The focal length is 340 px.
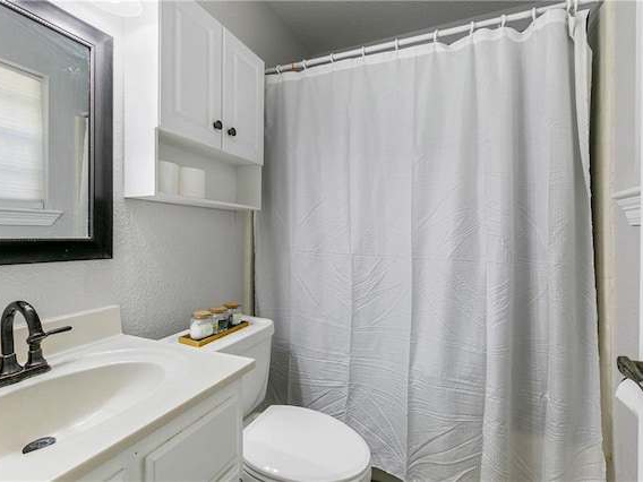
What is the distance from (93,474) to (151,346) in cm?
48

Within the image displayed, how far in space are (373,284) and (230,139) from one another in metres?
0.85

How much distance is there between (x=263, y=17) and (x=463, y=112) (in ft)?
3.90

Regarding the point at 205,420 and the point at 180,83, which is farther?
the point at 180,83

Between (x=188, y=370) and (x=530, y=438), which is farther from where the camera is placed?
(x=530, y=438)

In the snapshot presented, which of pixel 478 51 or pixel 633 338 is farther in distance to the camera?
pixel 478 51

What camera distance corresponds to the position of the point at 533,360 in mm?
1285

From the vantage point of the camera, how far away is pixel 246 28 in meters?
1.67

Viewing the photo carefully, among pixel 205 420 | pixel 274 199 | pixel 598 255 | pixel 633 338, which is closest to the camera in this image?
pixel 205 420

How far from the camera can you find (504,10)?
1.84 metres

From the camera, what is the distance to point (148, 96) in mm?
1058

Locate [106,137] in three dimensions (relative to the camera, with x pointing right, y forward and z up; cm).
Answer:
(-65, 105, 31)

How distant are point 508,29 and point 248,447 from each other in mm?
1791

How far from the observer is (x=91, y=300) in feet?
3.40

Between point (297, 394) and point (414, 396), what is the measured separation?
58cm

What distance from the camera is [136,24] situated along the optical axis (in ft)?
3.52

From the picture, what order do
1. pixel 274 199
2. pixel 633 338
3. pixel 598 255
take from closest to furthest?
pixel 633 338, pixel 598 255, pixel 274 199

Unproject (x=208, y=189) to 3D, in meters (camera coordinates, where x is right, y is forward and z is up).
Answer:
(-0.48, 1.48, 0.22)

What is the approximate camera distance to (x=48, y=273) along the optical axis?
0.93 m

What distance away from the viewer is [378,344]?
4.92ft

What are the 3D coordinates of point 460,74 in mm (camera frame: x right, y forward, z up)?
(561, 1366, 675)

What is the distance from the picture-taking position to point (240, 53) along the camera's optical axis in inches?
54.2

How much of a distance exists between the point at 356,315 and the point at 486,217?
68 centimetres
